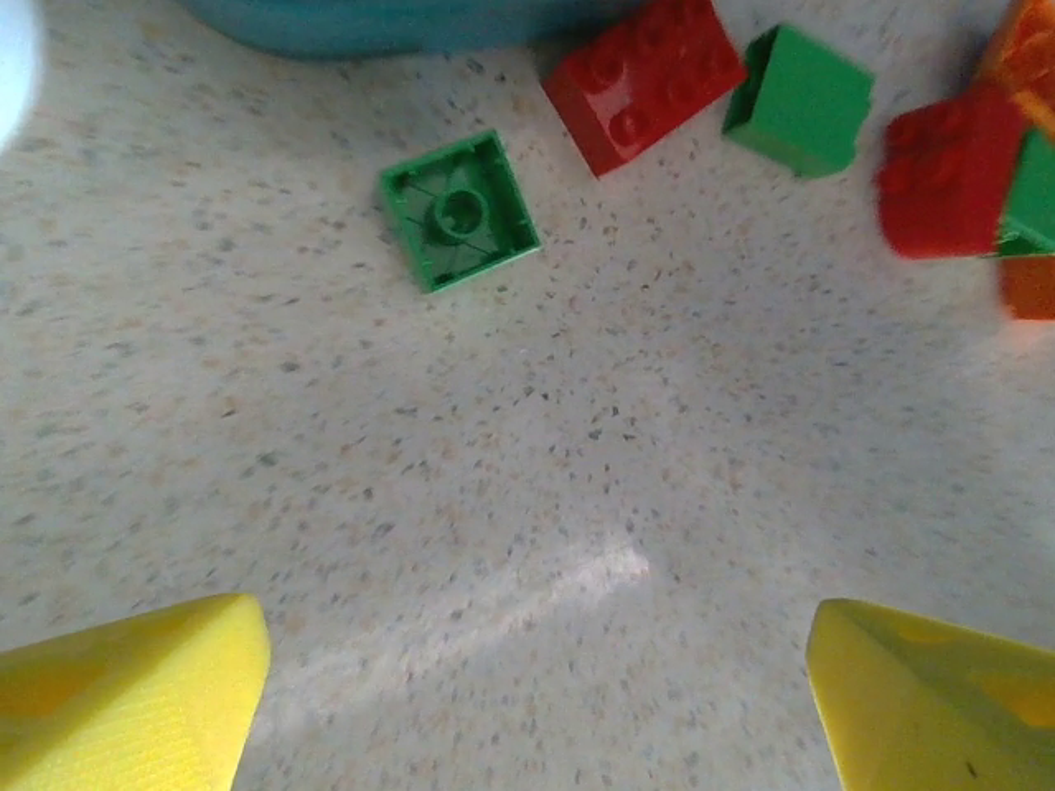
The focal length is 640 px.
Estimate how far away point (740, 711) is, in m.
0.24
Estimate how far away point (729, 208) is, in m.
0.21
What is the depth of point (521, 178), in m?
0.19
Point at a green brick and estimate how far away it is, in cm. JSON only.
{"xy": [455, 206], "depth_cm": 16.7}
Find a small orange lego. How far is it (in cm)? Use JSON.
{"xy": [1019, 53], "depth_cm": 20.6}
